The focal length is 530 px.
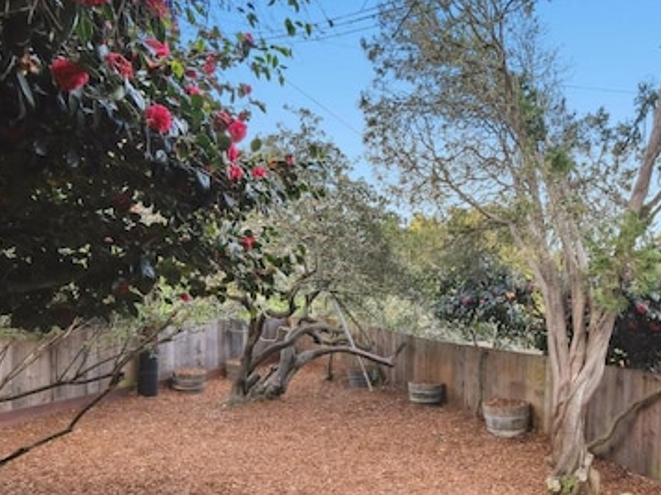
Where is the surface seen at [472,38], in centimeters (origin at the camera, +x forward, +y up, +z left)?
(404, 159, -111)

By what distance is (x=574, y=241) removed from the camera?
3.75 metres

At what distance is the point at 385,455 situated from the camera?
14.5ft

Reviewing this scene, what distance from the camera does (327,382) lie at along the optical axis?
7.67 metres

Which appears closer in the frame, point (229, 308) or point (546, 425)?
point (546, 425)

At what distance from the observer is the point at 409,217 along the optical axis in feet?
17.7

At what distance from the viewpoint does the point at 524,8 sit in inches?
156

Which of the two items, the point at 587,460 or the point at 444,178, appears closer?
the point at 587,460

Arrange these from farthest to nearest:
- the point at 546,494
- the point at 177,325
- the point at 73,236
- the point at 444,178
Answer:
1. the point at 177,325
2. the point at 444,178
3. the point at 546,494
4. the point at 73,236

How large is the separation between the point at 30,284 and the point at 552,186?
128 inches

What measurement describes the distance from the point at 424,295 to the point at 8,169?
17.8ft

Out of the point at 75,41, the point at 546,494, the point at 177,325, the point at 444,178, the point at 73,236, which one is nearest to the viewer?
the point at 75,41

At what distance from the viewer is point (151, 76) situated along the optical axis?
5.02ft

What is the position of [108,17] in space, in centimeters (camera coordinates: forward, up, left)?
(133, 50, 47)

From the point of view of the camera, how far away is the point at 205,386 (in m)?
7.73

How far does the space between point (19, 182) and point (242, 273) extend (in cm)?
129

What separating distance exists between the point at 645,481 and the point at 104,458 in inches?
169

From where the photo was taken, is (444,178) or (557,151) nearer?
(557,151)

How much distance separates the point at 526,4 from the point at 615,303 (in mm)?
2341

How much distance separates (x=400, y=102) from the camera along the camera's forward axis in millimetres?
4486

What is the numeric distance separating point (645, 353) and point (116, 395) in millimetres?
6022

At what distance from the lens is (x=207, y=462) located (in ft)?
14.1

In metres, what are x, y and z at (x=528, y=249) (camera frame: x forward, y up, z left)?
(4.04, -0.02, -1.60)
